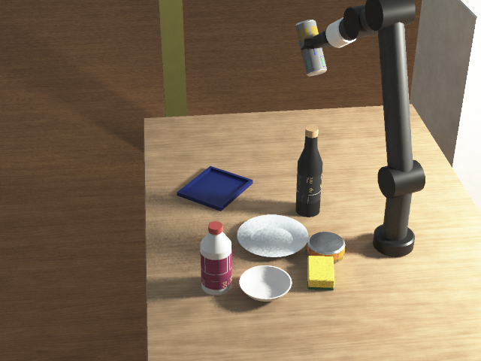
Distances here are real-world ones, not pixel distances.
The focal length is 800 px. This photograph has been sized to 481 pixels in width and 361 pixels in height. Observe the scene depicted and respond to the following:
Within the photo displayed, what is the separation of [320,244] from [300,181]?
181mm

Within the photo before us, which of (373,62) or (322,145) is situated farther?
(373,62)

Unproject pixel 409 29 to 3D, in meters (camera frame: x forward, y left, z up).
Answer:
(4.978, -1.049, 0.932)

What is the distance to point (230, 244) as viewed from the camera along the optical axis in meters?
1.69

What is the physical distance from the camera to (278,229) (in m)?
1.92

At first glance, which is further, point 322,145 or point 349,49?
point 349,49

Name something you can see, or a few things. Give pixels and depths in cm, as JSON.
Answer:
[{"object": "plate", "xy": [272, 235], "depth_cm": 189.9}, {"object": "sponge", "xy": [320, 273], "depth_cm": 174.2}]

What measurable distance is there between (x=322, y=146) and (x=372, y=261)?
20.70 inches

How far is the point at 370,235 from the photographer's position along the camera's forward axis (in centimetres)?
190.7

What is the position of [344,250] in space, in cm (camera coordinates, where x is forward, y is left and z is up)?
(182.5, -23.6, -15.8)

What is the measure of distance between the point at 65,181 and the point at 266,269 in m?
1.94

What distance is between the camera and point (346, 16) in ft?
5.99

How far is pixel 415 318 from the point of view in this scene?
5.451 ft

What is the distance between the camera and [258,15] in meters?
5.19

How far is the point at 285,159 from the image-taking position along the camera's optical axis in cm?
220.1

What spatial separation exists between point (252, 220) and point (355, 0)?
3798 mm

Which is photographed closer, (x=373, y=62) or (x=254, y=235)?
(x=254, y=235)

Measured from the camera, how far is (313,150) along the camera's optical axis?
1.89 metres
